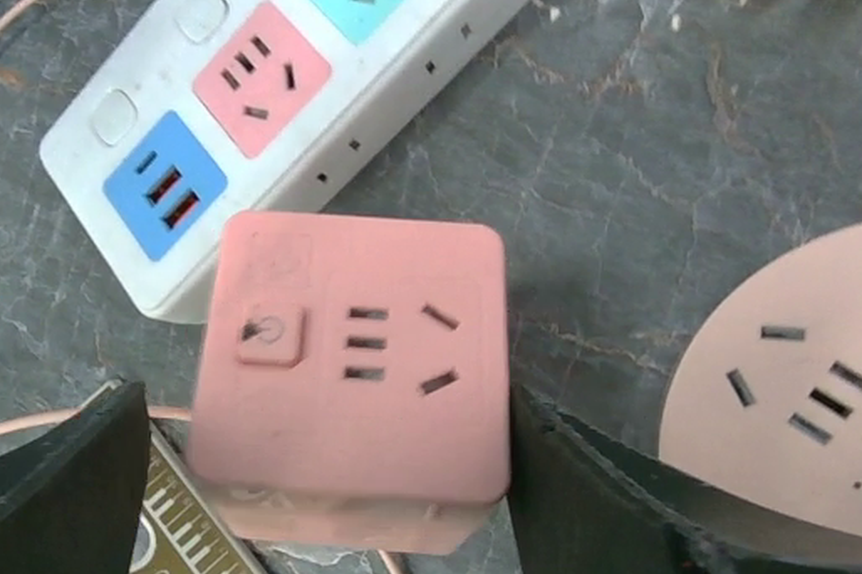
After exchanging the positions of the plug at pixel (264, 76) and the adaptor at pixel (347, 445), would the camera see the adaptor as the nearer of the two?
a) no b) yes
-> a)
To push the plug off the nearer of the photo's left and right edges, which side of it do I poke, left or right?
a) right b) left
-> a)
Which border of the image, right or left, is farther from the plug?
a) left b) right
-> b)
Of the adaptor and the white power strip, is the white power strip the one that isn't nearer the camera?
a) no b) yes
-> b)
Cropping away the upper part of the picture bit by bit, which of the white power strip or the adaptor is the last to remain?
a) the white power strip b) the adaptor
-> b)
